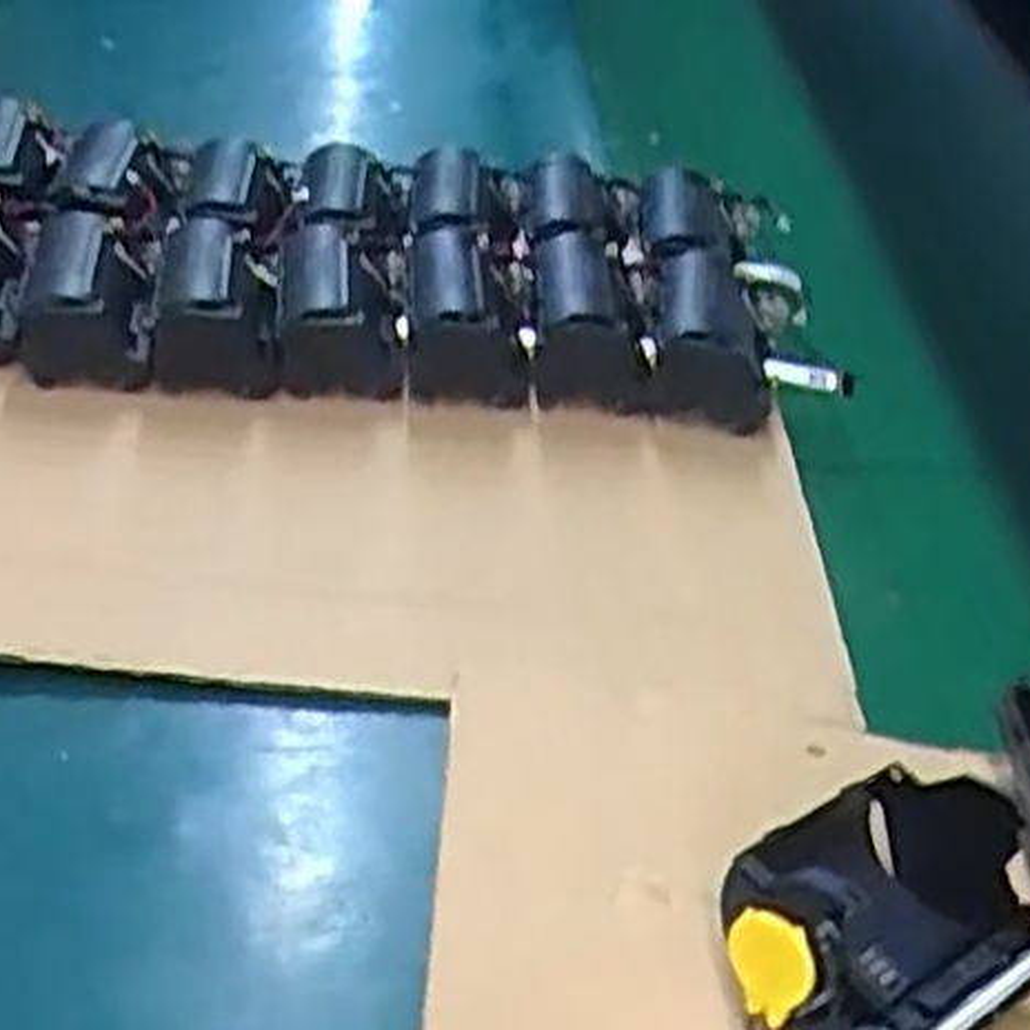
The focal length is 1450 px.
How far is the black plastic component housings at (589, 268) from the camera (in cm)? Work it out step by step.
Endpoints: (576, 156), (594, 406)
Actual span: about 9.6 cm
Span in pixels = sqrt((594 - 576)^2 + (406 - 156)^2) = 251 px
Depth = focal length * actual span / span in pixels = 1450 * 9.6 / 251 = 55.5 cm
